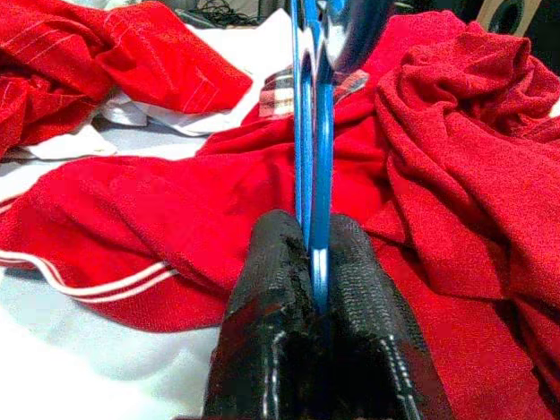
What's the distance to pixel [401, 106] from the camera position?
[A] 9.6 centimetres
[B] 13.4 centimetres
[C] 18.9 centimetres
C
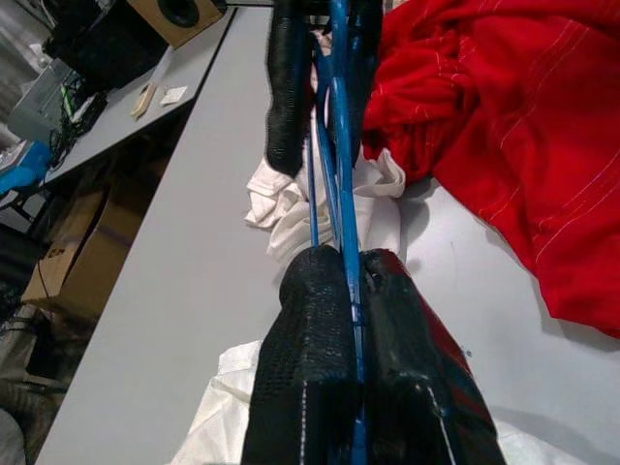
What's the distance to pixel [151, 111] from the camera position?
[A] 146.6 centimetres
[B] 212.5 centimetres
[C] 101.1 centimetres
C
